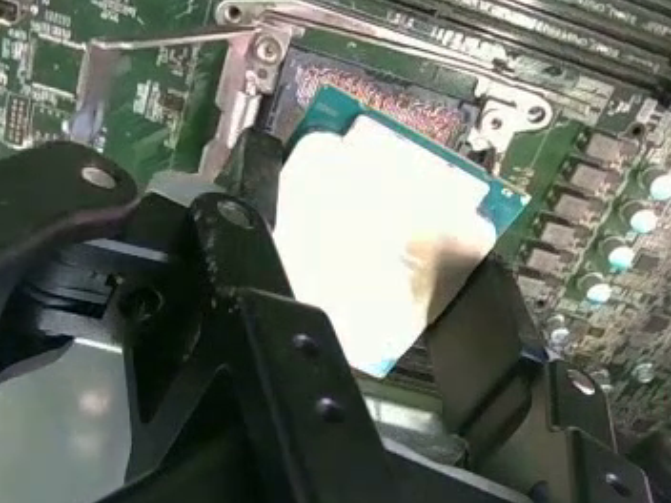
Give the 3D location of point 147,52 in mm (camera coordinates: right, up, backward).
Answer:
(-55, 58, -219)

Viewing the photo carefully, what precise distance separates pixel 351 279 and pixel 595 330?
6.19 inches

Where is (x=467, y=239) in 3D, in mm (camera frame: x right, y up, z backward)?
(25, 2, -144)

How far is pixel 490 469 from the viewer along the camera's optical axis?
114 mm

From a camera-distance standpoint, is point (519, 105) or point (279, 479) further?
point (519, 105)

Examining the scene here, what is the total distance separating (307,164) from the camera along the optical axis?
0.133 meters

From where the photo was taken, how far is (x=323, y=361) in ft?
0.279

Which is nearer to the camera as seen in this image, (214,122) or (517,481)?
(517,481)

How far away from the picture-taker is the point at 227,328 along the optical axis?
0.289 ft

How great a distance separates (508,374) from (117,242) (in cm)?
6.7

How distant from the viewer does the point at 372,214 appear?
139 millimetres

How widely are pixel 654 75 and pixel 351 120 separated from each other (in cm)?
12.9

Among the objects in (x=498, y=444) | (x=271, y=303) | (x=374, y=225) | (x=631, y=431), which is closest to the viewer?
(x=271, y=303)

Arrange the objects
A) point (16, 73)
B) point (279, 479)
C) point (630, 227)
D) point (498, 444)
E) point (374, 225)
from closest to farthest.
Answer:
point (279, 479) < point (498, 444) < point (374, 225) < point (16, 73) < point (630, 227)

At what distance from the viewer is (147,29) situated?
21.6 cm

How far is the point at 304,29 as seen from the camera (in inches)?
8.44

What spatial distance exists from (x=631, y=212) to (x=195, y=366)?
186 millimetres

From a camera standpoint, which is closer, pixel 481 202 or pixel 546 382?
pixel 546 382

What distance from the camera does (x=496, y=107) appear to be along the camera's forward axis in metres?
0.224

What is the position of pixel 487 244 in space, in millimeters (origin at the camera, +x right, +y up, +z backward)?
(29, 1, -145)

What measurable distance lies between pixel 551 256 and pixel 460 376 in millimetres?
121

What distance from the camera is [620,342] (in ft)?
0.897

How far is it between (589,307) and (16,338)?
0.699ft
